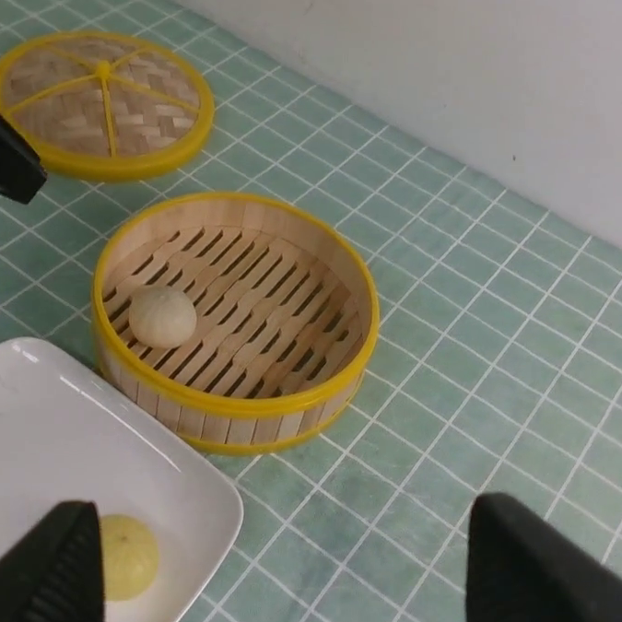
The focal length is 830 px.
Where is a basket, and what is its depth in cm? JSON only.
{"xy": [250, 389], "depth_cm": 63.3}
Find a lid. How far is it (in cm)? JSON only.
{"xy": [102, 96], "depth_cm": 82.6}
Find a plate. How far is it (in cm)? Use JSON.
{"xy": [24, 437], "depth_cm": 60.7}
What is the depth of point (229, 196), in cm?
71.5
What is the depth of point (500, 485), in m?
0.641
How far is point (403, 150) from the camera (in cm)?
88.4
